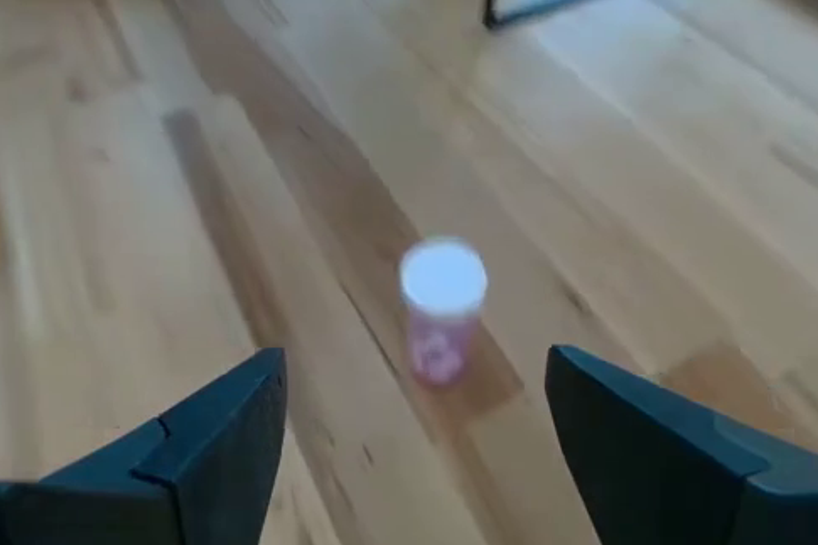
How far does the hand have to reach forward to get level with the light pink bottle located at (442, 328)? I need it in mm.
58
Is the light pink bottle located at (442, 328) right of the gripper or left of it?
right
